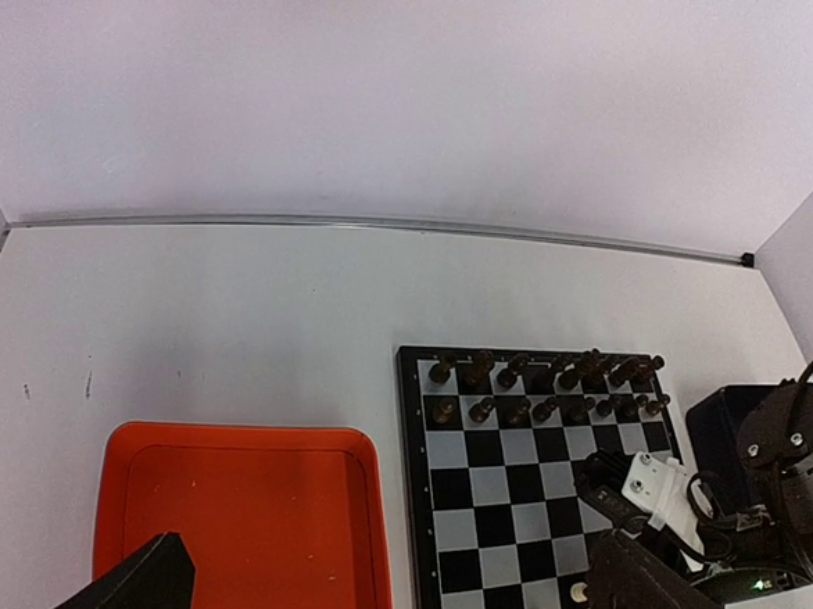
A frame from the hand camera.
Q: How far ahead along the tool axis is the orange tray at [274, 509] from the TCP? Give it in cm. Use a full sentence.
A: Along the gripper's pointing direction, the orange tray at [274, 509] lies ahead of the fingertips by 17.2 centimetres.
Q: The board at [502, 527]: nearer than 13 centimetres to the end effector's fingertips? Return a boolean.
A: False
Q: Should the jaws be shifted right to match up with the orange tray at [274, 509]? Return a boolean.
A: False
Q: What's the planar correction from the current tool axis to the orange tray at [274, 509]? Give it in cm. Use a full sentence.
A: The alignment correction needed for the orange tray at [274, 509] in the gripper's frame is 8.5 centimetres to the left and 17.2 centimetres down.
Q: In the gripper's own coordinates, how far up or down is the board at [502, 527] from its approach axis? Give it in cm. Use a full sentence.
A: The gripper's vertical error to the board at [502, 527], expressed in its own frame, is 19.5 centimetres down.
